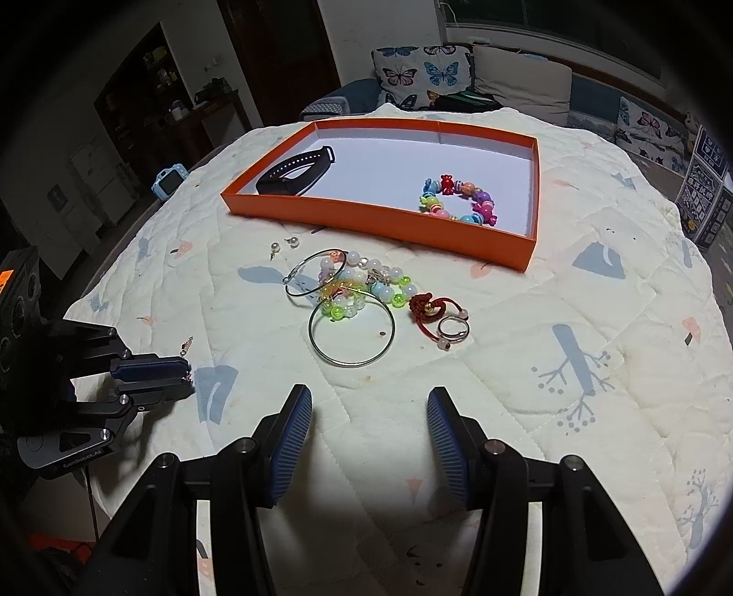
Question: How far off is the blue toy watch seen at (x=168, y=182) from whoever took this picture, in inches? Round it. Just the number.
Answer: 16

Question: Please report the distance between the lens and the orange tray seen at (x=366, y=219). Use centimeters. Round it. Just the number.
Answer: 20

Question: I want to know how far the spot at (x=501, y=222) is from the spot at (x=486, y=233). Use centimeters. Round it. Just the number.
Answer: 5

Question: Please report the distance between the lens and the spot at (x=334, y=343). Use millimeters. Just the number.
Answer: 163

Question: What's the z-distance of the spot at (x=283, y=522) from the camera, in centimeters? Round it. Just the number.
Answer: 11

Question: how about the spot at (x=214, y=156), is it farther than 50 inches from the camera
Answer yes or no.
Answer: No.

